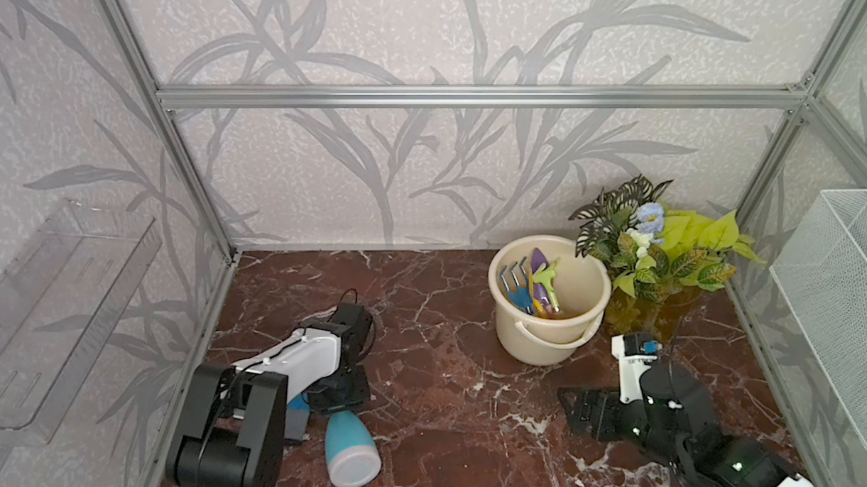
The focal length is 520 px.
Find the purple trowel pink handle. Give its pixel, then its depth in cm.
(538, 260), 101.4 cm
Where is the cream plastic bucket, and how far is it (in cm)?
(550, 294), 101.2 cm
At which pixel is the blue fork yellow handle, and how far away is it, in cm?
(519, 295), 100.7 cm
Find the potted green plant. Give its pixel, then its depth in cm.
(654, 254), 91.6 cm
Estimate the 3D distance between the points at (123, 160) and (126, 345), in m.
0.321
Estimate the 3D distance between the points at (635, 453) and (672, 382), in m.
0.396
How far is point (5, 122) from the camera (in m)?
0.668
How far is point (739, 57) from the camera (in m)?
0.934
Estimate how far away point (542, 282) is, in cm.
101.5
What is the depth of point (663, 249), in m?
0.936
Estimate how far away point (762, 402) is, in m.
0.983
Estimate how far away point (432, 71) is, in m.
0.952
